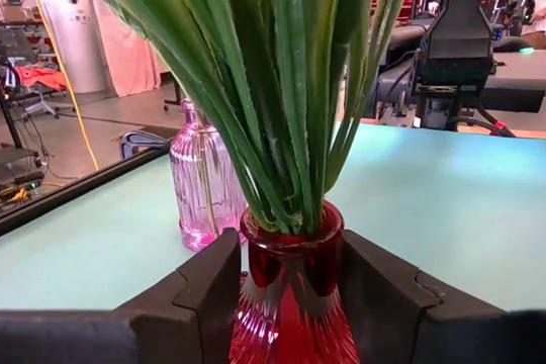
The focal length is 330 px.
| the pink vase seen at x=210, y=198 offset from gripper (L/R) | Left by 4.8cm. |
| the red vase seen at x=291, y=327 distance (gripper tips) | 2.6cm. |
| the pink vase seen at x=210, y=198 depth along approach from the gripper tips | 14.6cm. |
